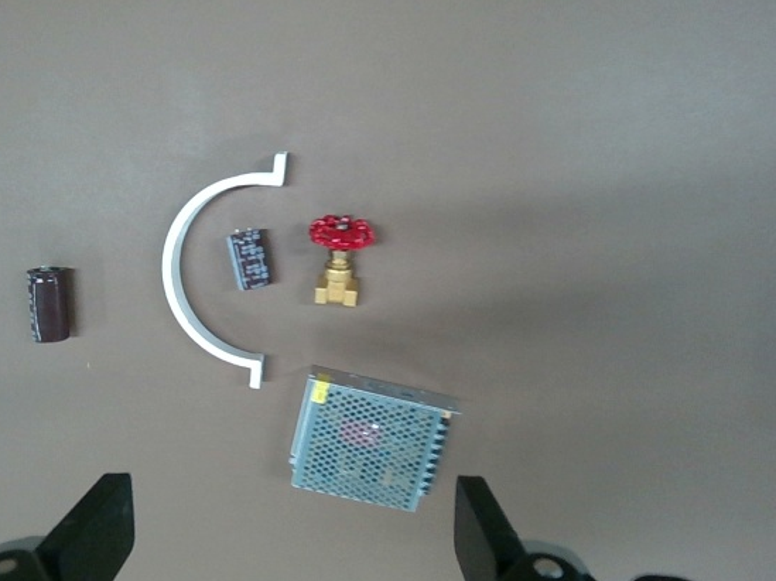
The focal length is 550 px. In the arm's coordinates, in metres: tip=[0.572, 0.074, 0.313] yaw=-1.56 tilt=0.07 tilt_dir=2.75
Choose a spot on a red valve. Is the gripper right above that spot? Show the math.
Red valve: at (334, 232)
Where the gripper would land: (326, 314)
Gap right in the image ≈ 0.009 m
Gap up in the image ≈ 0.073 m
Image right, in the arm's axes = (cos(yaw), sin(yaw)) = (cos(-1.56), sin(-1.56)) = (0.011, -1.000)
Image up, in the arm's axes = (-sin(yaw), cos(yaw)) = (1.000, 0.011)
Move = gap right × image right + gap up × image up = 0.009 × (0.011, -1.000) + 0.073 × (1.000, 0.011) = (0.073, -0.008) m
Target = tip + move = (0.572, 0.074) + (0.073, -0.008) = (0.645, 0.066) m
Length of the move = √(0.073² + (-0.008)²) = 0.073 m
Lined up (within 0.02 m)? 0.073 ≥ 0.02, so no
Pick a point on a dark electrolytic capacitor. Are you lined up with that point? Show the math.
Dark electrolytic capacitor: at (48, 282)
Where the gripper would land: (326, 314)
Gap right in the image ≈ -0.233 m
Gap up in the image ≈ 0.036 m
Image right, in the arm's axes = (cos(yaw), sin(yaw)) = (cos(-1.56), sin(-1.56)) = (0.011, -1.000)
Image up, in the arm's axes = (-sin(yaw), cos(yaw)) = (1.000, 0.011)
Move = gap right × image right + gap up × image up = -0.233 × (0.011, -1.000) + 0.036 × (1.000, 0.011) = (0.033, 0.233) m
Target = tip + move = (0.572, 0.074) + (0.033, 0.233) = (0.605, 0.307) m
Length of the move = √(0.033² + 0.233²) = 0.235 m
Lined up (within 0.02 m)? 0.235 ≥ 0.02, so no
